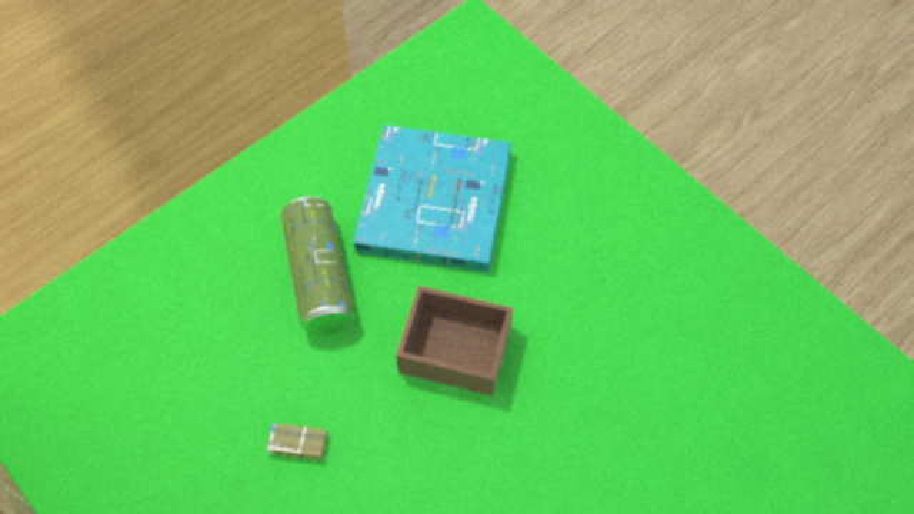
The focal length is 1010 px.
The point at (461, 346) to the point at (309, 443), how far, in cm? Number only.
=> 17
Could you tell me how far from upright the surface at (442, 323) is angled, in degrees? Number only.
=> 90
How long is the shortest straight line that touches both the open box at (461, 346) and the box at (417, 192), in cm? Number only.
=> 5
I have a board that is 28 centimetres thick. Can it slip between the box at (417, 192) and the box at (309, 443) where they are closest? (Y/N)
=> N
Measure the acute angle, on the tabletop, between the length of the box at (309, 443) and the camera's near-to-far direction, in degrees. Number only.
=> 82
